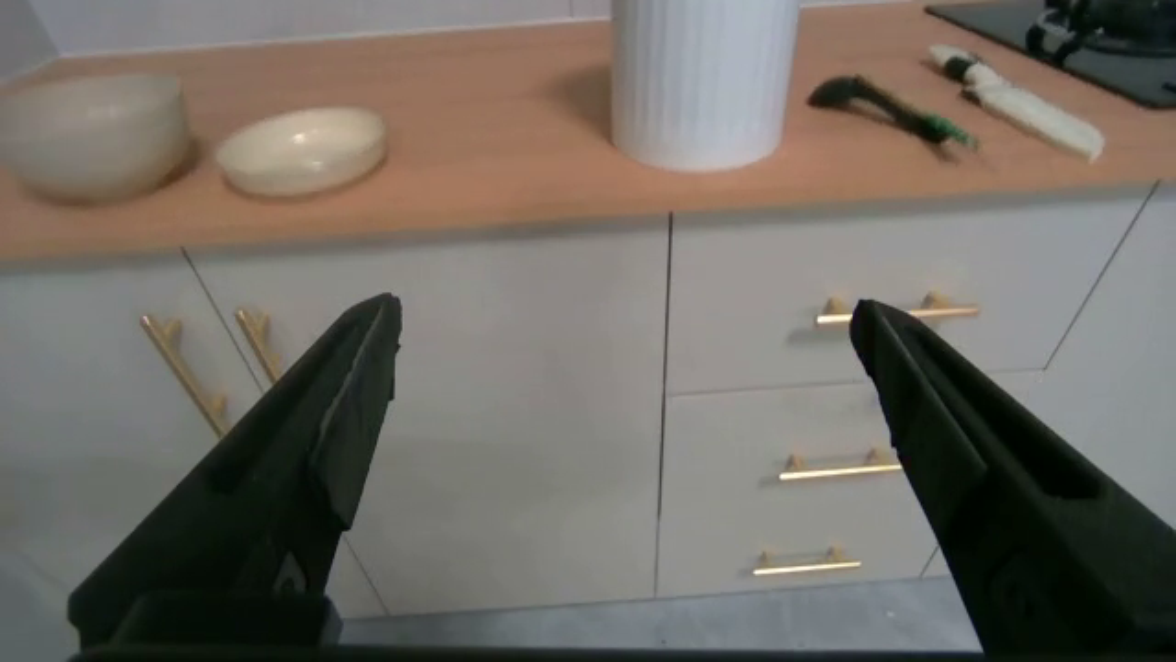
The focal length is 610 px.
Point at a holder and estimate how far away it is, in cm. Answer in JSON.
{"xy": [704, 78], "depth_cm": 43.0}
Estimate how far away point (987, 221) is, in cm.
50.3
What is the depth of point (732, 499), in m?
0.737
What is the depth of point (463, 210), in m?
0.448
